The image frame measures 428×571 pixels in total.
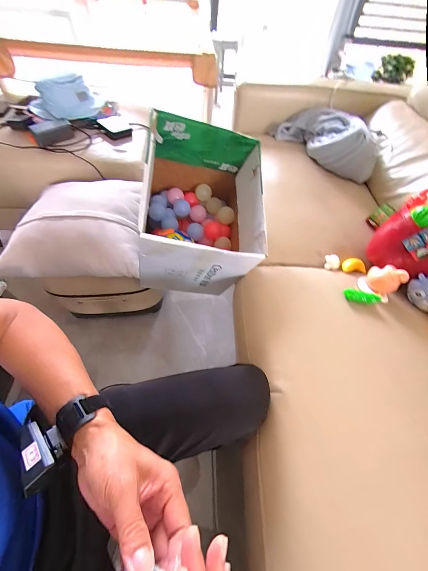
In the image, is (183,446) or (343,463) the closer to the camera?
(183,446)

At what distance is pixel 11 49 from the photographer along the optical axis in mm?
974

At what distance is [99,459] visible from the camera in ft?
0.778

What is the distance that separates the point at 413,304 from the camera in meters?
0.620

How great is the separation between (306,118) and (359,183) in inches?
14.58

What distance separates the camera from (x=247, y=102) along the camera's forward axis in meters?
1.098

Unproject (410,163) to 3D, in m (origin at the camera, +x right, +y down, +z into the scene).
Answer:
(0.677, -0.421, 0.830)

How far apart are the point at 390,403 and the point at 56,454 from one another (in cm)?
55.6

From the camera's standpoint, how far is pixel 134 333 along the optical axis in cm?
96.9

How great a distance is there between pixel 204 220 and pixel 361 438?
0.689 meters

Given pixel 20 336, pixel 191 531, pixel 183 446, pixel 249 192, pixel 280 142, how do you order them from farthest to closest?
pixel 280 142 > pixel 249 192 > pixel 183 446 > pixel 20 336 > pixel 191 531

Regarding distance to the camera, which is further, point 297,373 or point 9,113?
point 9,113

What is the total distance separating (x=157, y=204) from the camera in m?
0.760

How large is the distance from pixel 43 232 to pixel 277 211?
0.676 metres

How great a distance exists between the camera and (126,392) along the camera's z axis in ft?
1.368

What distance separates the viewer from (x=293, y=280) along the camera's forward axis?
1.950 feet

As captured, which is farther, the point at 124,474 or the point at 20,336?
the point at 20,336

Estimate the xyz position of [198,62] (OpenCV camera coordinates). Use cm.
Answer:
(-7.4, -104.6, 113.4)

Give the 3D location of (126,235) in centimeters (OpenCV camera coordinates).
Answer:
(-25.7, -14.6, 70.9)

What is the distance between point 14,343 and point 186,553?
308 mm

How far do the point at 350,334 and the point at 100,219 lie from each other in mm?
718

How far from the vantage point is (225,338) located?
3.381ft

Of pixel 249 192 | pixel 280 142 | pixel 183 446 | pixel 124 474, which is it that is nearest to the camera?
pixel 124 474
